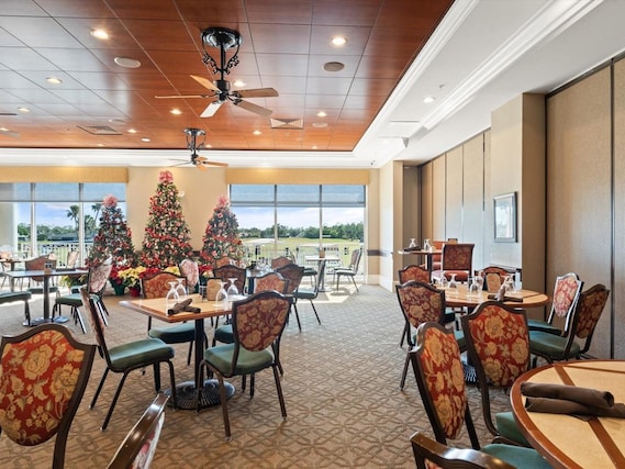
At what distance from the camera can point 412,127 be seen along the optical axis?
701 cm

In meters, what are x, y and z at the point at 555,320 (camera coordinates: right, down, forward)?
(2.99, 1.05, 4.77)

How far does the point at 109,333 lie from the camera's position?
5596mm

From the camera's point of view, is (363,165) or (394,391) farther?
(363,165)

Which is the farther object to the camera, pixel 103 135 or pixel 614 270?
pixel 103 135

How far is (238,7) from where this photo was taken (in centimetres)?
331

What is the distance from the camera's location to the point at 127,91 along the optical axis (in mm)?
5381

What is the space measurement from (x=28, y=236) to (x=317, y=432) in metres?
10.8

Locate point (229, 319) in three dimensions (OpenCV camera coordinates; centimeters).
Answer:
(-108, 109, 507)

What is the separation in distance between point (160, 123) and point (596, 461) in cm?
735

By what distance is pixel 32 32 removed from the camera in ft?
12.4

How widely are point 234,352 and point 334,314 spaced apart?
160 inches

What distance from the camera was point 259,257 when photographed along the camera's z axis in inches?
418

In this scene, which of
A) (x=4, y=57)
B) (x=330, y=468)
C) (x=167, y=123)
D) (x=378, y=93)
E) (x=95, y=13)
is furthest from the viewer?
(x=167, y=123)

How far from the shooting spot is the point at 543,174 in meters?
4.97

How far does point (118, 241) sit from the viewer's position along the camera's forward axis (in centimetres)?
898

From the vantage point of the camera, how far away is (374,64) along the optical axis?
4.47 meters

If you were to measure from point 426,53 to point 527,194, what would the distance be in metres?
2.24

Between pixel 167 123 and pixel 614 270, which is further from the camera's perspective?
pixel 167 123

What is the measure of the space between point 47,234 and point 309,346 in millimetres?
9002

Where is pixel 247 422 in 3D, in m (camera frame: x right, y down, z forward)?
(-0.49, 1.42, 2.97)

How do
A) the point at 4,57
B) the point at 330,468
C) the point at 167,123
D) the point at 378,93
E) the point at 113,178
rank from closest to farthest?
1. the point at 330,468
2. the point at 4,57
3. the point at 378,93
4. the point at 167,123
5. the point at 113,178

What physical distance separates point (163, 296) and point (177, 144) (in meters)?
5.45
